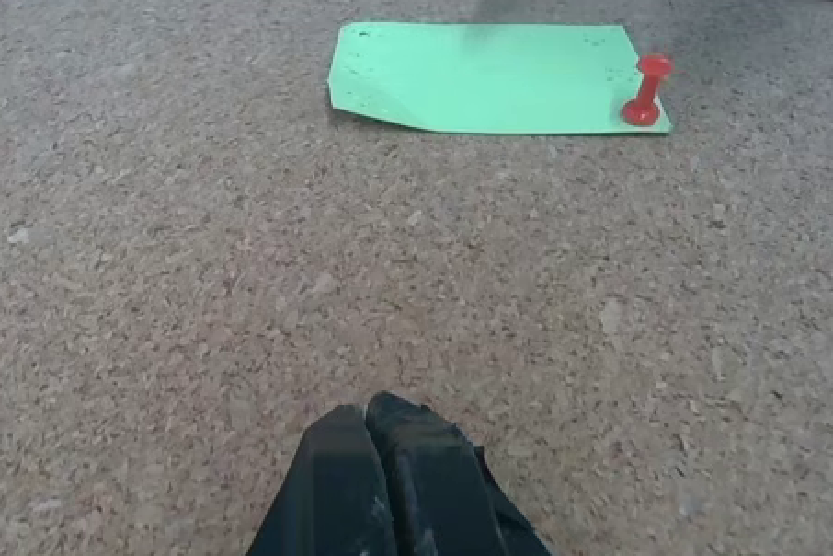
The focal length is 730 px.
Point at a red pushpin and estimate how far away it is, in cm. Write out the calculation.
Position in the image: (646, 89)
Edge pixels: (637, 124), (655, 56)
Apparent span = sqrt((655 - 637)^2 + (124 - 56)^2) = 70 px
Real span: about 1.4 cm
Depth = focal length * real span / apparent span = 730 * 1.4 / 70 = 14.6 cm
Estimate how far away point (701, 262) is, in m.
0.131
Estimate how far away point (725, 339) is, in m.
0.119
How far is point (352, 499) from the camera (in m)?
0.073
